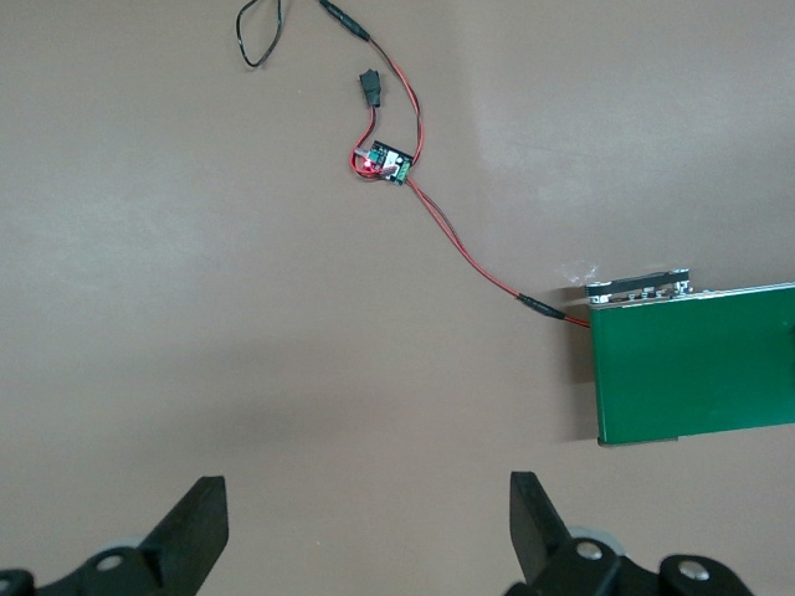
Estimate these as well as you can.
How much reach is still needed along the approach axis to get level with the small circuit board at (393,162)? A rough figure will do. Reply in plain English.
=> 40 cm forward.
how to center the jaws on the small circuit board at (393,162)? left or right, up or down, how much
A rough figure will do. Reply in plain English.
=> 0 cm right and 19 cm up, then it's aligned.
